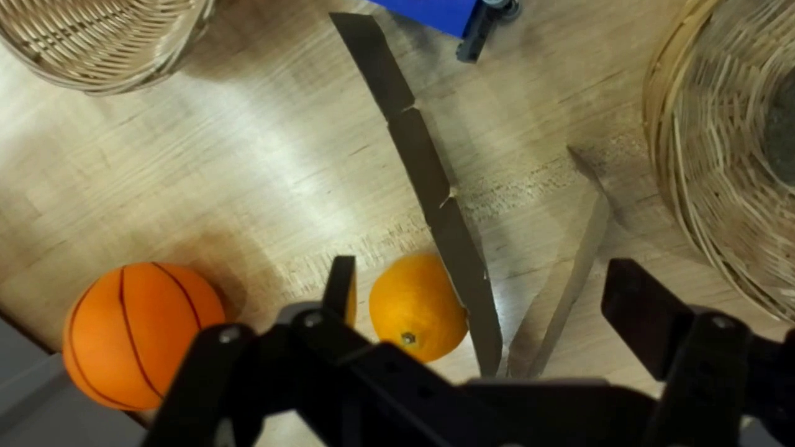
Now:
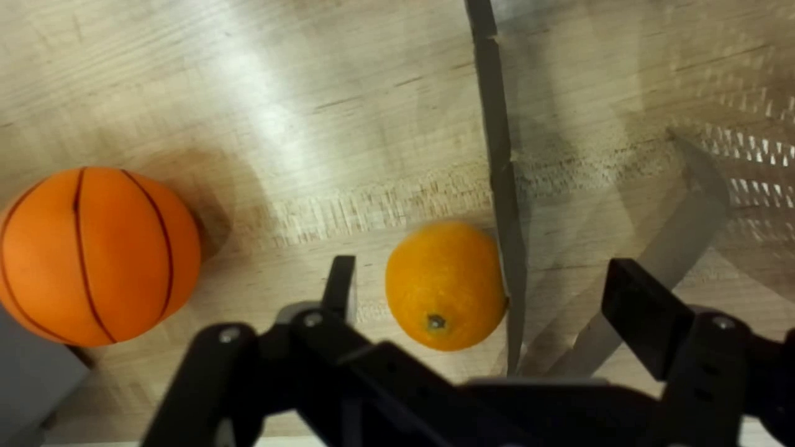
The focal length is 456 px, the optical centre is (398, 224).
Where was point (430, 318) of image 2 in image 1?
[403, 336]
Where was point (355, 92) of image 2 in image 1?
[321, 166]
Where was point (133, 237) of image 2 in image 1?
[167, 314]
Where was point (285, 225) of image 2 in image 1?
[289, 282]
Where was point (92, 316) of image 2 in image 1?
[145, 382]
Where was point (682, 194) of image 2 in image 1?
[594, 196]
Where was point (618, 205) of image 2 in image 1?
[547, 215]
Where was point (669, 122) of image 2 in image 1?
[566, 142]
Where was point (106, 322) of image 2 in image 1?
[156, 385]
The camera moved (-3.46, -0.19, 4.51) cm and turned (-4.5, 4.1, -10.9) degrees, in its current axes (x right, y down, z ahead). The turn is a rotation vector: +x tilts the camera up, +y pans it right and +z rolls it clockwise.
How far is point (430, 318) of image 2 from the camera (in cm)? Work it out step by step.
In image 1: (403, 336)
Lens distortion: small
Without the rotation = (403, 336) rotated by (4.5, -4.1, 10.9) degrees = (353, 295)
Disparity in x = 353 - 430 = -77 px
Pixels from centre = 353 - 398 = -45 px
Depth = (focal length * move right - pixels from centre * move ahead) / disparity = (456 * (-3.46) - (-45) * 4.51) / (-77) = (-1577.76 - (-202.95)) / (-77) = -1374.81 / (-77) = 17.9 cm
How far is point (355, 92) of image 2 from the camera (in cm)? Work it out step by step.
In image 1: (321, 166)
Lens distortion: small
Without the rotation = (321, 166) rotated by (4.5, -4.1, 10.9) degrees = (302, 111)
Disparity in x = 302 - 355 = -53 px
Pixels from centre = 302 - 398 = -96 px
Depth = (focal length * move right - pixels from centre * move ahead) / disparity = (456 * (-3.46) - (-96) * 4.51) / (-53) = (-1577.76 - (-432.96)) / (-53) = -1144.8 / (-53) = 21.6 cm
